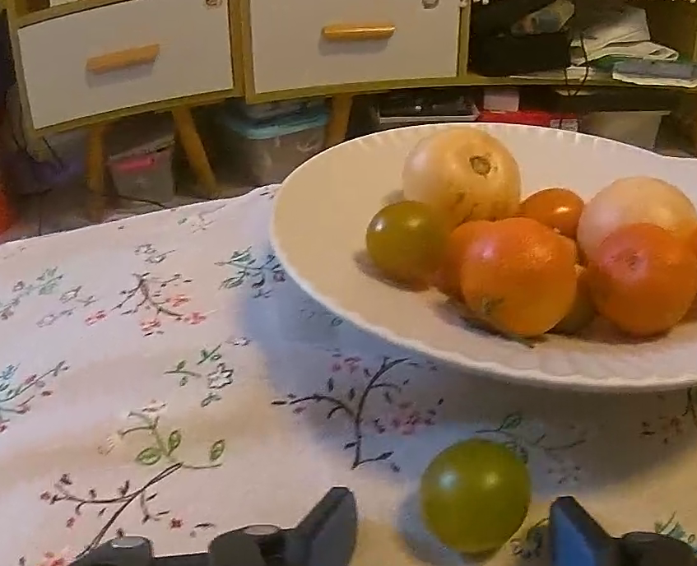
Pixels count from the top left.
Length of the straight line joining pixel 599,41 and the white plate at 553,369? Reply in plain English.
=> Just about 1.138 m.
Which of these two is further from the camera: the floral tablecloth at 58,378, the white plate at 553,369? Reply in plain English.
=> The floral tablecloth is deeper.
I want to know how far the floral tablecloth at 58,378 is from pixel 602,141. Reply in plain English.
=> About 0.276 m.
